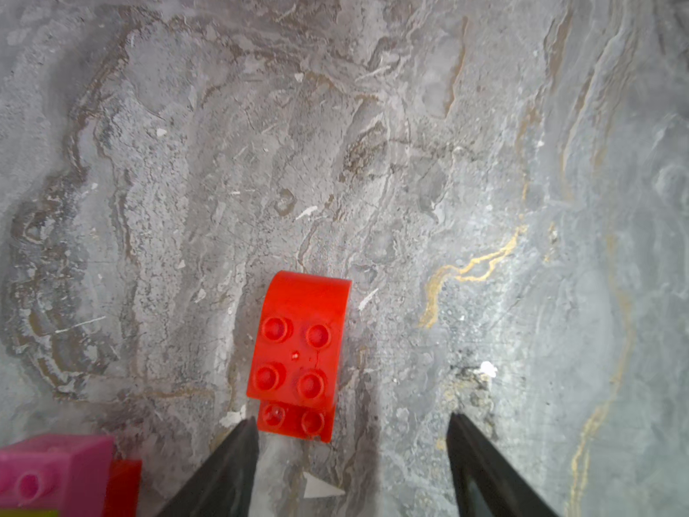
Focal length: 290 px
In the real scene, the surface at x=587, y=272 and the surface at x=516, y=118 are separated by 8.7 cm, point to point.
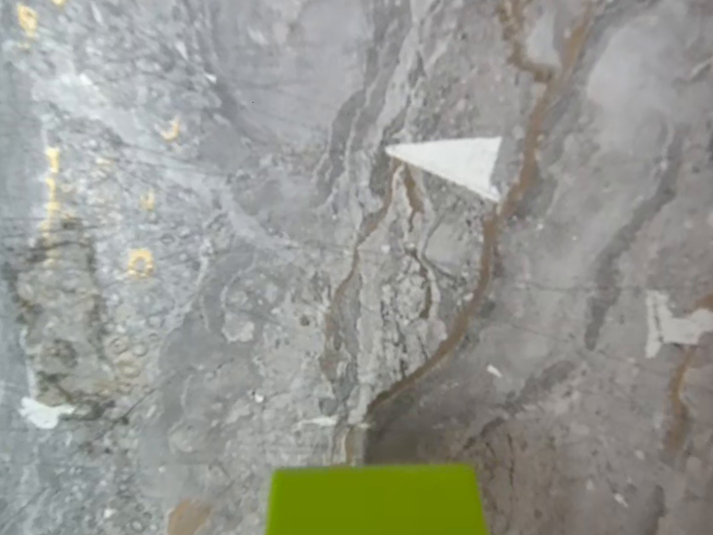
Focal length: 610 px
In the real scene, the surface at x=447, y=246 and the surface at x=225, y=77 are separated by 4.6 cm, point to point.
